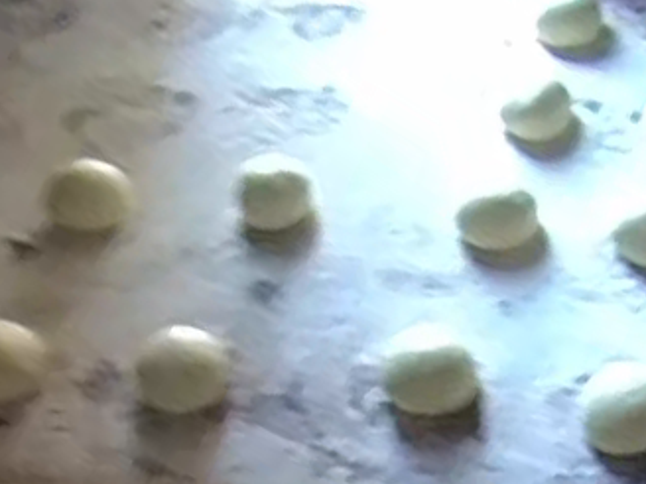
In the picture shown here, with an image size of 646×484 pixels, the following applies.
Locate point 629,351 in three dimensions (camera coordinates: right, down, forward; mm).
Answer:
(150, 53, 551)

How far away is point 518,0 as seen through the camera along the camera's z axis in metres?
0.791

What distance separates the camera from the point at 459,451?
0.533 metres

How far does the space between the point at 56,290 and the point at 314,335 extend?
15.0cm

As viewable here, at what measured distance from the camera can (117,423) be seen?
1.908 feet

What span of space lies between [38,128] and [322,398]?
293 mm

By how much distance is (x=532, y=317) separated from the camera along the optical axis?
0.579 metres

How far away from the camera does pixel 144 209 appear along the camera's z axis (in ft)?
2.259

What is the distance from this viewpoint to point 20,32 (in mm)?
826

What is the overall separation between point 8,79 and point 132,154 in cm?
12.1

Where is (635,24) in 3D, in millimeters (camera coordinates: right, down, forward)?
(200, -140, 732)

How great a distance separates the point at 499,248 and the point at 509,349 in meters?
0.070

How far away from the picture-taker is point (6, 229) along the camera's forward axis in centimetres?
69.9

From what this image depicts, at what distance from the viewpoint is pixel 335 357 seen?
58.6cm

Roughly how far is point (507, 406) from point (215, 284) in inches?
7.05

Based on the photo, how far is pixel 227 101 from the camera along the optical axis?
29.67 inches

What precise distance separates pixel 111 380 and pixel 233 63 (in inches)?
10.16

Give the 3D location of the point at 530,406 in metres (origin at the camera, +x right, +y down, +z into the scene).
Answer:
(0.099, 0.079, 0.543)
